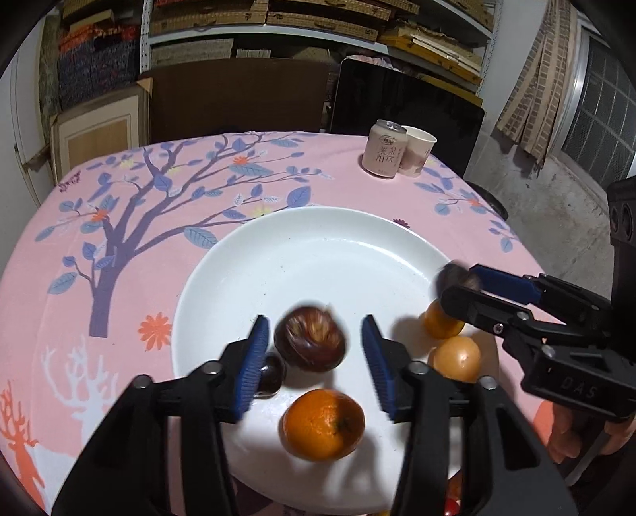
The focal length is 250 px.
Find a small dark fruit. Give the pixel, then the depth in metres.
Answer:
(272, 375), 0.131 metres

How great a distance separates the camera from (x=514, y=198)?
1086 millimetres

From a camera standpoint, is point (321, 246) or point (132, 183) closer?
point (321, 246)

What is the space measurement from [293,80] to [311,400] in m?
1.20

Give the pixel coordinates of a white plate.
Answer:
(318, 246)

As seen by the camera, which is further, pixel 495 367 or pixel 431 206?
pixel 431 206

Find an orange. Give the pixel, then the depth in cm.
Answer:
(323, 425), 10.3 cm

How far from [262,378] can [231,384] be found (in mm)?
65

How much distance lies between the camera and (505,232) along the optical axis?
0.34 m

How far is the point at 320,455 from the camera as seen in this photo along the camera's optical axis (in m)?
0.10

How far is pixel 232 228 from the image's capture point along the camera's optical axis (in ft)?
0.82

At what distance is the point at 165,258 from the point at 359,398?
21.0cm

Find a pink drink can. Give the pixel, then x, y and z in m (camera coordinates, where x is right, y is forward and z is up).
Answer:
(384, 149), at (0.112, 0.350, 0.179)

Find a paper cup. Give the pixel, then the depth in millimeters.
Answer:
(417,151), 371 millimeters

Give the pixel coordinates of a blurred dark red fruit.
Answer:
(309,338)

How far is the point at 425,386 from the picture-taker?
66mm

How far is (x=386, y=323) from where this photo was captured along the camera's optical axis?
19.9 centimetres

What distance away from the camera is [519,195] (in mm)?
1045

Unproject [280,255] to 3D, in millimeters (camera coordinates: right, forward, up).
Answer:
(-31, 217, 6)

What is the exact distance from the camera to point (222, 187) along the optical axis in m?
0.30

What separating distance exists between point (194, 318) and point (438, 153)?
154.0 cm

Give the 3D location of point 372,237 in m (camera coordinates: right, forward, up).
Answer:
(0.060, 0.246, 0.025)

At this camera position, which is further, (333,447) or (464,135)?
(464,135)
